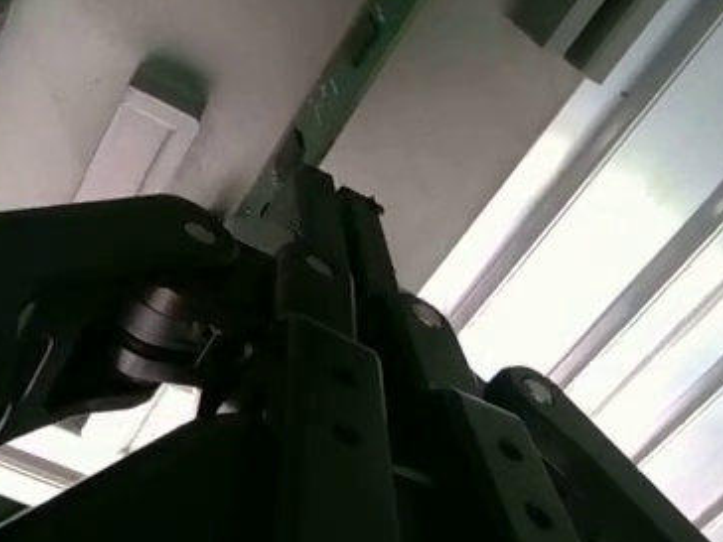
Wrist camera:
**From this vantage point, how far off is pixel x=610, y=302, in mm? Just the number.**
228

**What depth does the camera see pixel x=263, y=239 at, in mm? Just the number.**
135

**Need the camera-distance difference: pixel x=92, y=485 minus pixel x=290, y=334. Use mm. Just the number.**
-26

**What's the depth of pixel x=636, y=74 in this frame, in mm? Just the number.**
194

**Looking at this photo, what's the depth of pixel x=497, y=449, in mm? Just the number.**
96

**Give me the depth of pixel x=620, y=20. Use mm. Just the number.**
155

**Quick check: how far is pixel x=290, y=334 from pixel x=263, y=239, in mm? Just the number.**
40

